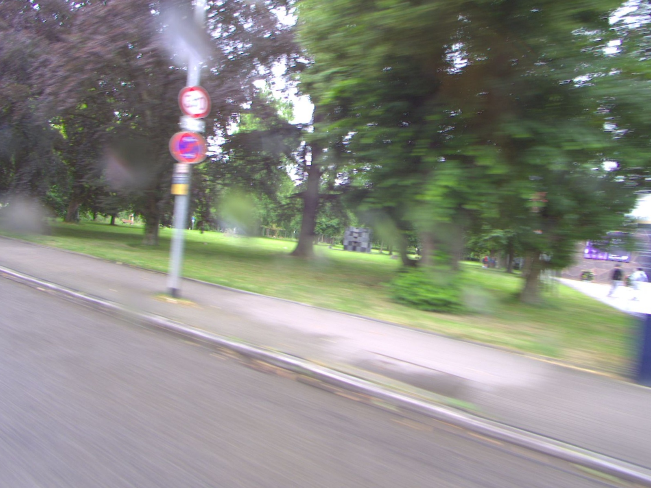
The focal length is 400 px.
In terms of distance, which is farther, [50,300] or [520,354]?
[50,300]

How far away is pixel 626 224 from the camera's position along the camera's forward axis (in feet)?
32.5

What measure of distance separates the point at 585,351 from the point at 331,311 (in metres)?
4.62

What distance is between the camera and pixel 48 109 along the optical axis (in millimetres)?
13800

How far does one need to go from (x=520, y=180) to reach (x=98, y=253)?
13069 mm

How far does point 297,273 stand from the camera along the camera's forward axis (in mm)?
14700

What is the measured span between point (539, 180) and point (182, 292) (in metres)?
8.82

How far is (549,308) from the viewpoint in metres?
11.5

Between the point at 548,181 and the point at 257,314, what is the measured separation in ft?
24.6

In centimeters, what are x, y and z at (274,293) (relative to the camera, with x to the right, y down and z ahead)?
(-121, 113, 964)

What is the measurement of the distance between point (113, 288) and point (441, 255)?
739cm

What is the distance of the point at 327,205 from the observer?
2938cm

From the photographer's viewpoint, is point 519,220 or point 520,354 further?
point 519,220

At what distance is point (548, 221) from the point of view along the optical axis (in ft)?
39.1

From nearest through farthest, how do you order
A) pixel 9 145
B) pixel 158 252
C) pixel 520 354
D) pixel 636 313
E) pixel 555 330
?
pixel 520 354 < pixel 555 330 < pixel 636 313 < pixel 158 252 < pixel 9 145

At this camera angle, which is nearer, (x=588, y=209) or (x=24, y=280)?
(x=24, y=280)

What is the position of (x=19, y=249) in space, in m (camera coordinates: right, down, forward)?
(-10.28, 0.20, 13.74)

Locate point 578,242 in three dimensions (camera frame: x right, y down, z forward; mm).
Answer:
(7033, -50, 11001)

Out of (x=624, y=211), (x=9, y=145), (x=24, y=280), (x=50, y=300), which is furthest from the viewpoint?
(x=9, y=145)

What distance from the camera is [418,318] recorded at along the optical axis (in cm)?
797

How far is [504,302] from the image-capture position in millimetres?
11802

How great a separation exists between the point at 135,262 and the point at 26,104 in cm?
1166

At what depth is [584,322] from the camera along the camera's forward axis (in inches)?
383
